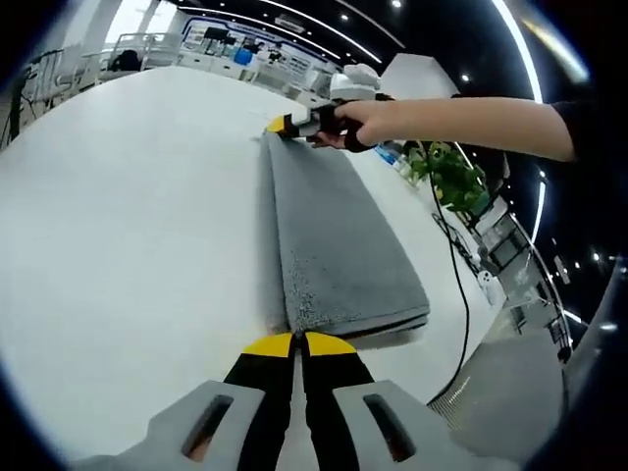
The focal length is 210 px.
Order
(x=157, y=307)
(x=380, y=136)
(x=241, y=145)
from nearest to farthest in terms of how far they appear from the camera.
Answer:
(x=157, y=307) → (x=380, y=136) → (x=241, y=145)

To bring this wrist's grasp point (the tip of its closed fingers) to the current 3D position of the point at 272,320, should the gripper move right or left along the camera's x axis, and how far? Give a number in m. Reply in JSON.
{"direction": "left", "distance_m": 0.021}

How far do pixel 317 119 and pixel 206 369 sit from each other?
31.0 centimetres

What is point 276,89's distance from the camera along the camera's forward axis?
2.203 metres

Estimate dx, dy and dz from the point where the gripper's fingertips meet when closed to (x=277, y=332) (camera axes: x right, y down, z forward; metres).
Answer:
(-0.017, 0.010, 0.001)

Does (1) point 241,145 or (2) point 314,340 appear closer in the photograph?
(2) point 314,340

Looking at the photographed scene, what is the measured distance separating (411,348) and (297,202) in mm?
192

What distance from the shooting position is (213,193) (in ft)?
0.586

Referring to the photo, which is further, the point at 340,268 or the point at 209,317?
the point at 340,268

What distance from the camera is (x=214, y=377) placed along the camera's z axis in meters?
0.086

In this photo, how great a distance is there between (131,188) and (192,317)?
0.126 metres

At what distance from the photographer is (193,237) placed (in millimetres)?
138

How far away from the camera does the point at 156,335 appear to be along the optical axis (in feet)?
0.270

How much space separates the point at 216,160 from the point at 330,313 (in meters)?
0.206

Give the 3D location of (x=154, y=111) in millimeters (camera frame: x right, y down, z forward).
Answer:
(-252, -210, 223)

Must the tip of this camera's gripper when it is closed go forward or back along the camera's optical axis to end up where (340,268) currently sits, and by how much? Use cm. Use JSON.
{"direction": "forward", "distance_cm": 3.6}

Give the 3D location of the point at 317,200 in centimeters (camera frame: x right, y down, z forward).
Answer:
(1.1, -4.0, 21.8)

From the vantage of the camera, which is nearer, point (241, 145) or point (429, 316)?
point (429, 316)

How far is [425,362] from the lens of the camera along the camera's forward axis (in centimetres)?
16.9

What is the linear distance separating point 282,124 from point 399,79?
3.935m

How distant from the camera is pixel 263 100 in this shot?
575 mm

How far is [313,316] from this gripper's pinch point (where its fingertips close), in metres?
0.007

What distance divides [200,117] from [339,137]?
0.238 meters

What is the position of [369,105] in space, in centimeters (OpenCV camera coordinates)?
(8.1, -17.4, 22.2)

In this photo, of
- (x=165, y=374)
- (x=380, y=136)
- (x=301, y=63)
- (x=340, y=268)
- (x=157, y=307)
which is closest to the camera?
(x=165, y=374)

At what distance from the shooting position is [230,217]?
0.562ft

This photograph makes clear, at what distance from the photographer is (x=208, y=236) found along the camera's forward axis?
14.6cm
